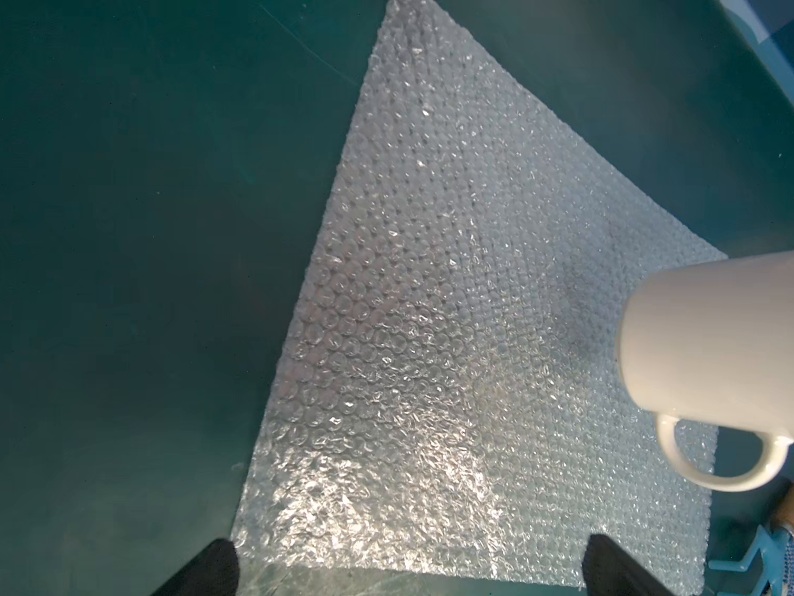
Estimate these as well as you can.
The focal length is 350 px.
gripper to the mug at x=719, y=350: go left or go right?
right
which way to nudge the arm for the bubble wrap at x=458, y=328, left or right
right
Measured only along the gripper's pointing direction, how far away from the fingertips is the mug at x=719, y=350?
71 millimeters
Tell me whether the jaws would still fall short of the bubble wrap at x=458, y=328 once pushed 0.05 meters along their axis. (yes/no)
yes
